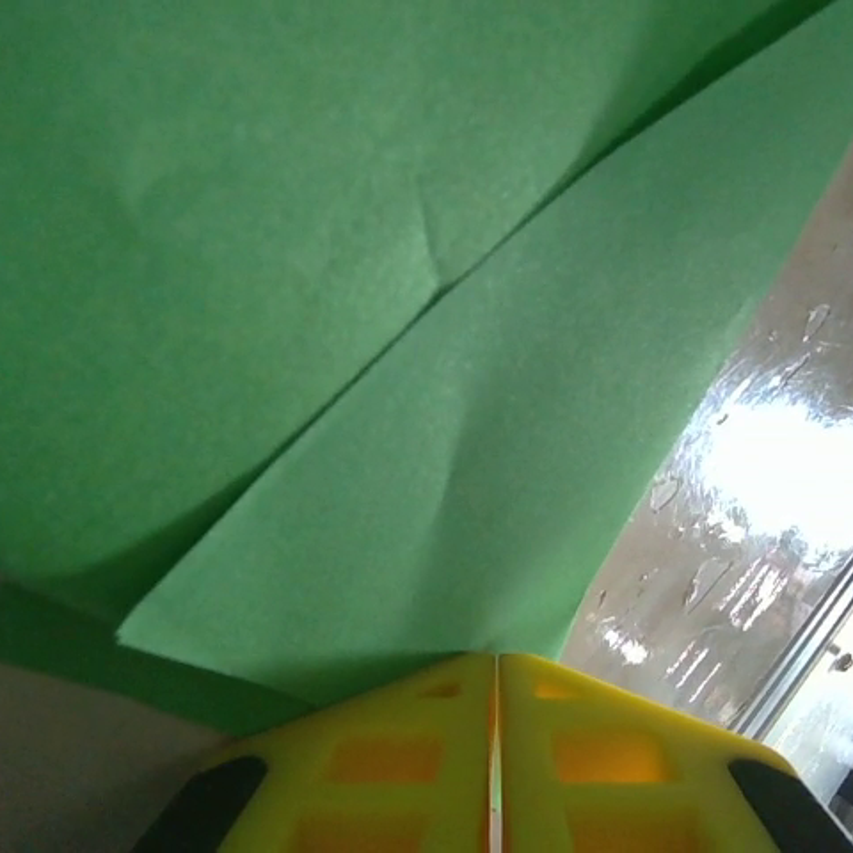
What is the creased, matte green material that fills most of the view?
It looks like folded green paper.
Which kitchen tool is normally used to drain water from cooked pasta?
A colander
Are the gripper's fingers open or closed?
Closed, or very nearly so
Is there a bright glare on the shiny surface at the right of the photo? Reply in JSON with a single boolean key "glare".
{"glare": true}
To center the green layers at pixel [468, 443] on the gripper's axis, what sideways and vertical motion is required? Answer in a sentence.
Move the gripper 3 millimetres to the left and 40 millimetres up.
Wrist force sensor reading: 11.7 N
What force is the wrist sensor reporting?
11.7 N
